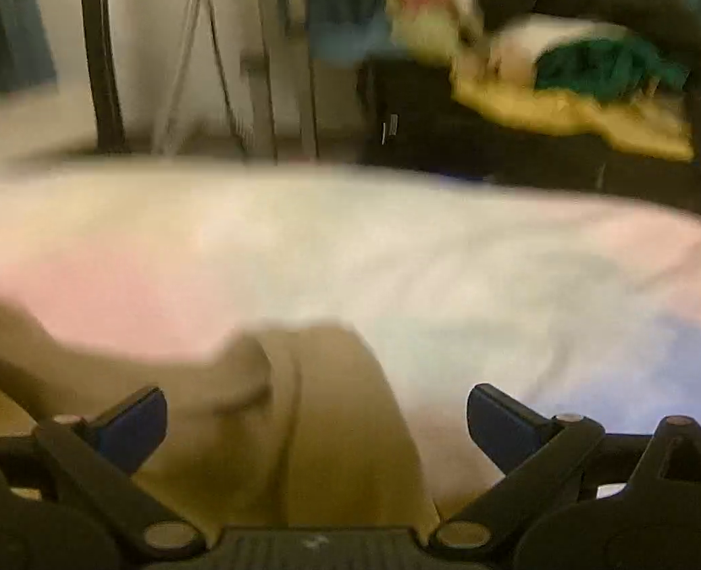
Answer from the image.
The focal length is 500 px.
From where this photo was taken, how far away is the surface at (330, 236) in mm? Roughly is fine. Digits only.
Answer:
292
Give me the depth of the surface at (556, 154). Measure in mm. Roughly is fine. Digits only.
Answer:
734
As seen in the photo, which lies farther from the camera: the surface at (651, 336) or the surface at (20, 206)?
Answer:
surface at (20, 206)
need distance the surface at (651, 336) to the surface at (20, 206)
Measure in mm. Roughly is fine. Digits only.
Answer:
412
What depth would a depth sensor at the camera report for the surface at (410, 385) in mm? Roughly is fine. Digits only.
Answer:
230
